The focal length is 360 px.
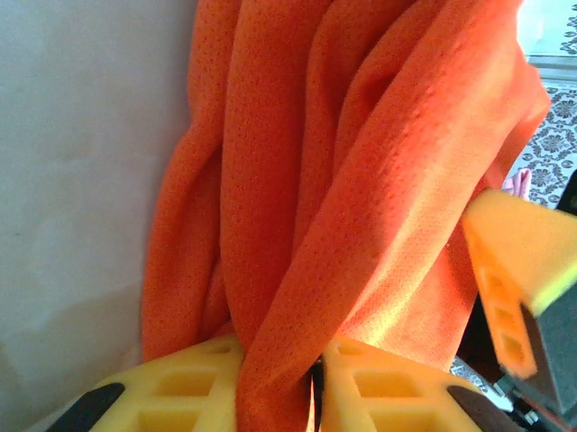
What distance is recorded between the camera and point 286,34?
7.0cm

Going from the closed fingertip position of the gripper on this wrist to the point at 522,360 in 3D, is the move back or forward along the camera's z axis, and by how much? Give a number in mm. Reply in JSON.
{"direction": "forward", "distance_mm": 23}

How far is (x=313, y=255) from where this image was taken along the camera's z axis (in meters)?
0.067

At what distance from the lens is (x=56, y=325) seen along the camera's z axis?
0.065 meters

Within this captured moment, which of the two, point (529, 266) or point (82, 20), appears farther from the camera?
point (529, 266)

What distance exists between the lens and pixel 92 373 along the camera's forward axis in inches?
2.94

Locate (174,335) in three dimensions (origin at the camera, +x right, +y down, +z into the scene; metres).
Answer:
(-0.025, 0.027, 0.082)

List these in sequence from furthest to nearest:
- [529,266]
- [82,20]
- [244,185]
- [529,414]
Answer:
[529,414], [529,266], [244,185], [82,20]

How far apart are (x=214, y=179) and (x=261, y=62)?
1.04 inches

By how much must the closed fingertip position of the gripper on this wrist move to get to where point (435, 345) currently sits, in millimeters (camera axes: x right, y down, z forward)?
(61, 17, 48)

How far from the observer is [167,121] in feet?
0.234

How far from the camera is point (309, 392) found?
0.269 ft

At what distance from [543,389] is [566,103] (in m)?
0.654

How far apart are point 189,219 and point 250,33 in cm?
4.0

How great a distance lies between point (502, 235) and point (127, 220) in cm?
11.1

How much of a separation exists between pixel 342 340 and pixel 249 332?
2.2cm

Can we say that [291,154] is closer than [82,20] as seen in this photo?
No

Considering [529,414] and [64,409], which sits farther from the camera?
[529,414]

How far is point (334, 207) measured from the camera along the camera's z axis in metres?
0.066

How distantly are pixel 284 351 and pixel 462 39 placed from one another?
66 millimetres

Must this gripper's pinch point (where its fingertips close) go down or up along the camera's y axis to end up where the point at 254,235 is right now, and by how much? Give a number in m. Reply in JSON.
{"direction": "up", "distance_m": 0.031}

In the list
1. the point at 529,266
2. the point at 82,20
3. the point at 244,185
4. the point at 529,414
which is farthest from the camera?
the point at 529,414

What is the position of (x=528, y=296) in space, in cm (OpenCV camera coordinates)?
(7.2, 2.3, 10.3)

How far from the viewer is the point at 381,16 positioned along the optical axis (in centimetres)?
7.2

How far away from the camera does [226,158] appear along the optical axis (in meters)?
0.073

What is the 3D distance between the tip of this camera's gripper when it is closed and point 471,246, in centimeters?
7.6

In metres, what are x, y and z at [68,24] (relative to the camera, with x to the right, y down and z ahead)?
(-0.032, -0.029, 0.053)
